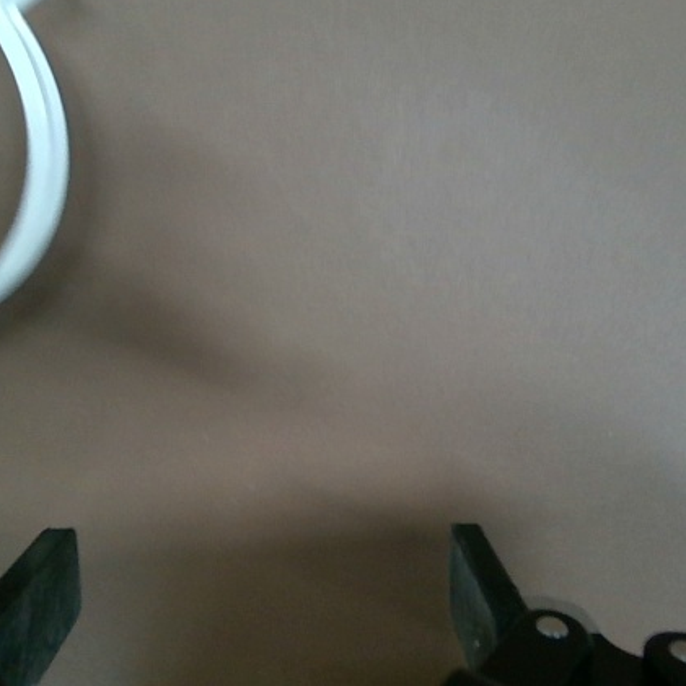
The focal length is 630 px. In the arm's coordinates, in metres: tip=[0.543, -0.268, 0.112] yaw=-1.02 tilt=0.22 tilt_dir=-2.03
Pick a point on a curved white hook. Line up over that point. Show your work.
Curved white hook: at (25, 197)
Where the gripper would land: (250, 372)
Error right in the picture ≈ -0.084 m
Error up in the picture ≈ 0.079 m
Picture right, in the arm's axes = (cos(yaw), sin(yaw)) = (cos(-1.02), sin(-1.02)) = (0.523, -0.852)
Picture up, in the arm's axes = (-sin(yaw), cos(yaw)) = (0.852, 0.523)
Move = error right × picture right + error up × picture up = -0.084 × (0.523, -0.852) + 0.079 × (0.852, 0.523) = (0.023, 0.113) m
Target = tip + move = (0.543, -0.268) + (0.023, 0.113) = (0.566, -0.155) m
Distance to move = √(0.023² + 0.113²) = 0.115 m
Already lined up (within 0.02 m)? 0.115 ≥ 0.02, so no
